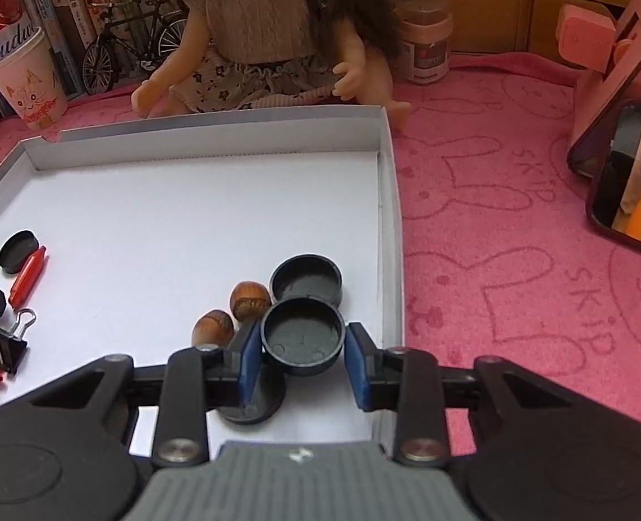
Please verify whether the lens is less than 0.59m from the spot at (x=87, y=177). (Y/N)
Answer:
Y.
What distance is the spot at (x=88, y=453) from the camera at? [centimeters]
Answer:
About 5.1cm.
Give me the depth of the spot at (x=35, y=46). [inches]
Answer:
About 11.9in.
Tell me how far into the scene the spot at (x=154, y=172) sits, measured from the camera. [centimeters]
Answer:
About 27.7cm.
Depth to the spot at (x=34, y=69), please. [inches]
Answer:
About 12.4in.
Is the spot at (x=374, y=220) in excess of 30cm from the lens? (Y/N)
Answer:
N.
